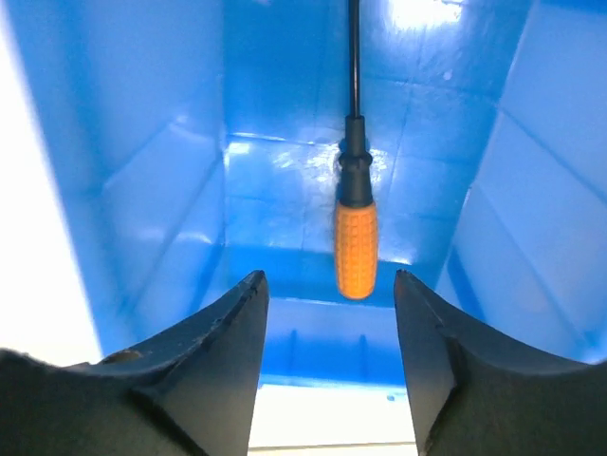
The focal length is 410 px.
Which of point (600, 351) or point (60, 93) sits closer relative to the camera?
point (60, 93)

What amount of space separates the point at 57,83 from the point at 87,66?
0.41 inches

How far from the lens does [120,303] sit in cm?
12.1

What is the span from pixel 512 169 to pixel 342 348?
0.132 meters

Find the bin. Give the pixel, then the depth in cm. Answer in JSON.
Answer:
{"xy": [152, 171], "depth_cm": 13.2}

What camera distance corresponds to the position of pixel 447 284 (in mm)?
227

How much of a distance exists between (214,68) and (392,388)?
0.594ft

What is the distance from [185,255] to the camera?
16.9 cm

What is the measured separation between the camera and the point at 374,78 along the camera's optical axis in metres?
0.180

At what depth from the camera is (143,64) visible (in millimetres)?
117

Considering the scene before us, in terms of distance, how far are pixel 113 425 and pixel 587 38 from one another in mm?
164

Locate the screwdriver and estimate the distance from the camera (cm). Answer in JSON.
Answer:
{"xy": [355, 249], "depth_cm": 20.8}

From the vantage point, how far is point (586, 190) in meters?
0.122

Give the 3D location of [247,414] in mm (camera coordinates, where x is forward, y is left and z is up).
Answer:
(112, 15, -51)

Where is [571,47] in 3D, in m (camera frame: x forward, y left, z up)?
(0.135, -0.094, 0.063)

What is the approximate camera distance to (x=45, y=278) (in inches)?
10.10

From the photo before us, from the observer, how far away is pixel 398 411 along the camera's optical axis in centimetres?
31.6

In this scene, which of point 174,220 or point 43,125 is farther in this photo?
point 174,220

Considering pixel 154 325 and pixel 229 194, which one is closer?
pixel 154 325
